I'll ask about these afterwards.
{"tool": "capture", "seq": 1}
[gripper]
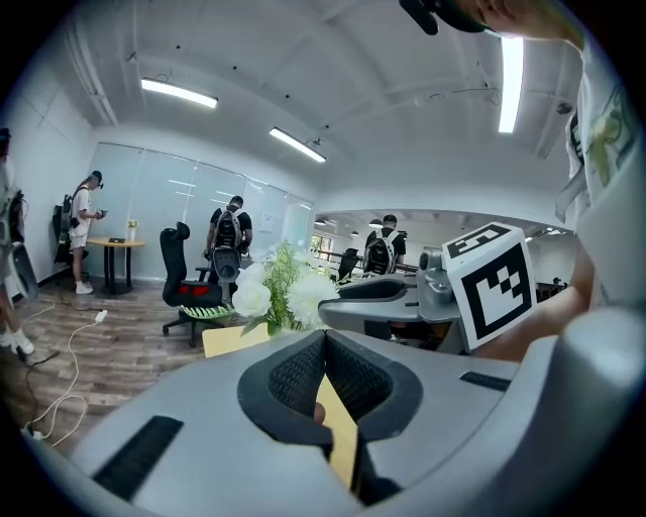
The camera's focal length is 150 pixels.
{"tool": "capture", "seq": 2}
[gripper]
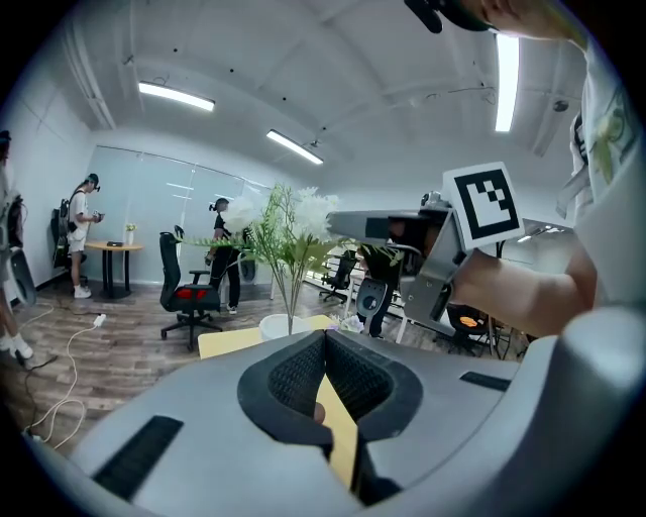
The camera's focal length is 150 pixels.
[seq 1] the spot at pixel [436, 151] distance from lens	2.61 metres
